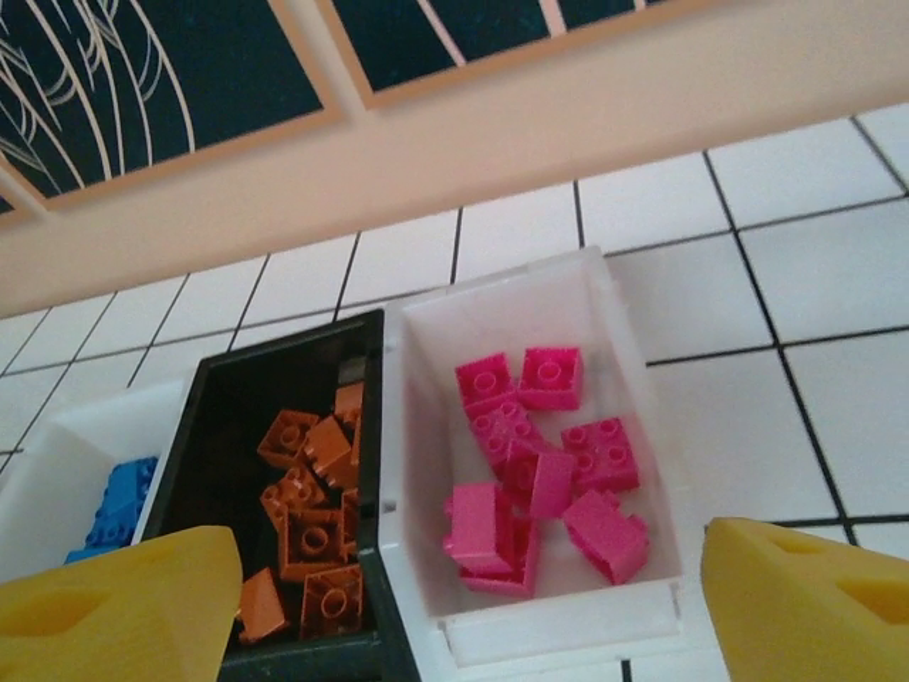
The orange lego at [291, 425] is positioned to the gripper's left.
The magenta-pink lego at [614, 540] is positioned to the gripper's right.
The white bin at [557, 301] is positioned to the gripper's right.
The gripper's remaining advance to be level with the orange lego at [291, 425] is 9 inches.
